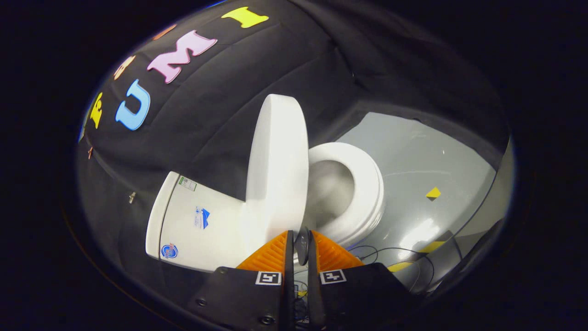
<question>Does the cistern near (x=197, y=225) or the spot at pixel (x=280, y=79) sit farther from the camera?</question>
<answer>the spot at pixel (x=280, y=79)</answer>
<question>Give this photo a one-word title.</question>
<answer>Toilet</answer>
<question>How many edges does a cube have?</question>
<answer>A cube has 12 edges.</answer>
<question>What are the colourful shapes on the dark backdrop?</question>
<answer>They are decorative letters.</answer>
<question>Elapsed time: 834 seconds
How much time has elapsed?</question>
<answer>834 seconds have elapsed.</answer>
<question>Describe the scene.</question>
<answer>A gripper with orange fingers points toward a white toilet standing on a grey floor. Behind it hangs dark fabric decorated with colourful letters. The wide-angle view is round, with black corners.</answer>
